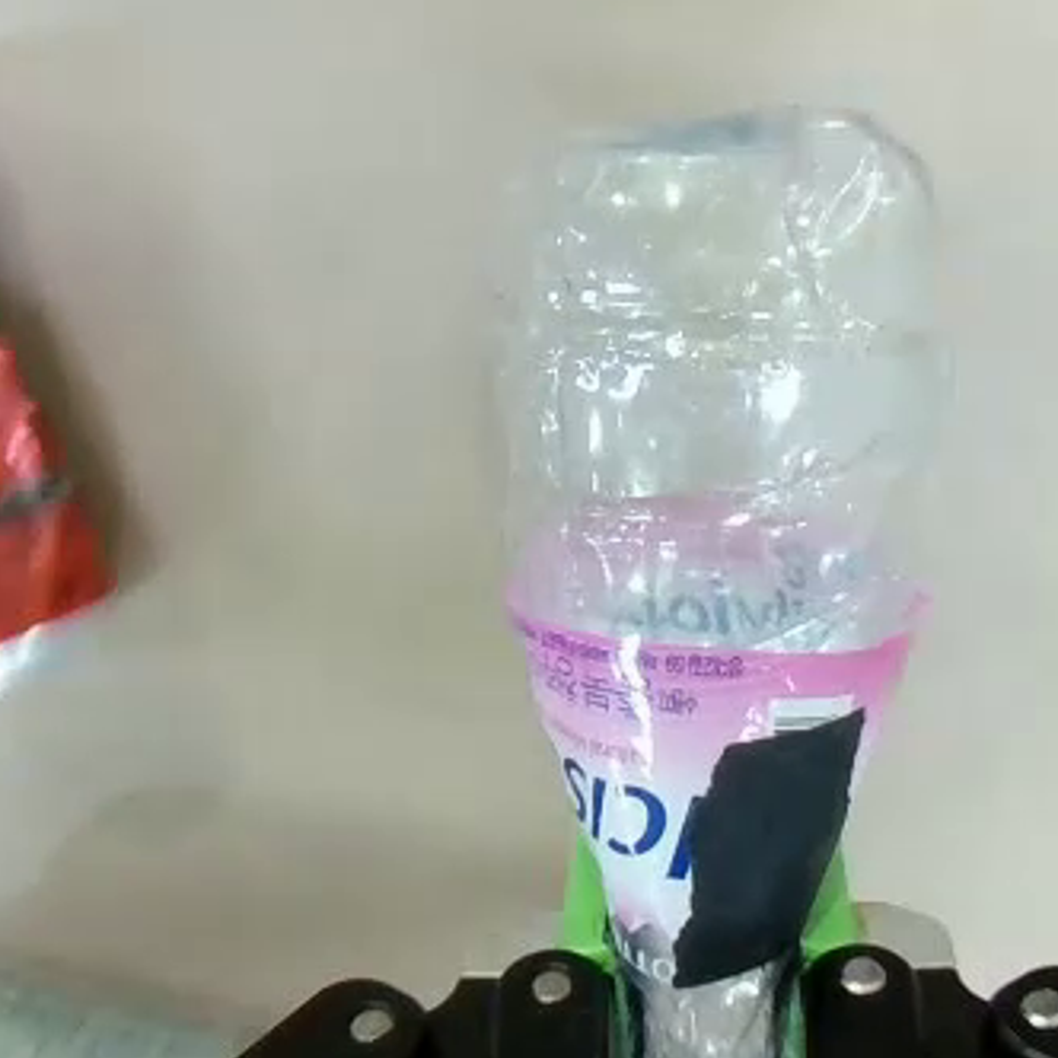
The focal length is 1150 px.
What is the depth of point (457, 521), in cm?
22.3
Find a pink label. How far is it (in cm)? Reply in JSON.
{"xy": [638, 712], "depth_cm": 10.6}
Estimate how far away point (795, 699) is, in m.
0.10
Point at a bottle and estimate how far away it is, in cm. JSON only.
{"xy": [724, 368], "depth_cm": 10.6}
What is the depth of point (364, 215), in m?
0.20
